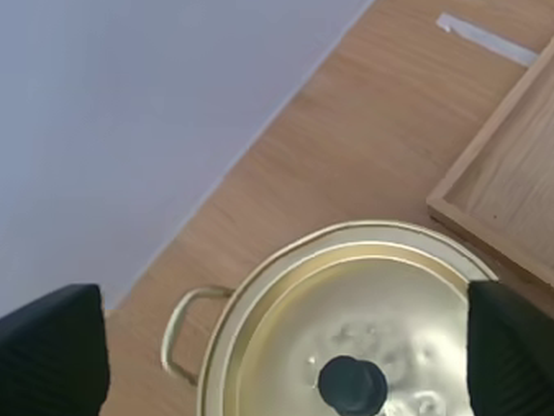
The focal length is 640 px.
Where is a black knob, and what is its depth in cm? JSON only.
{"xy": [353, 385], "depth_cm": 28.0}
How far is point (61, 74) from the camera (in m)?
0.33
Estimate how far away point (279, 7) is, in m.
0.43
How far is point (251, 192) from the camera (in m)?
0.46
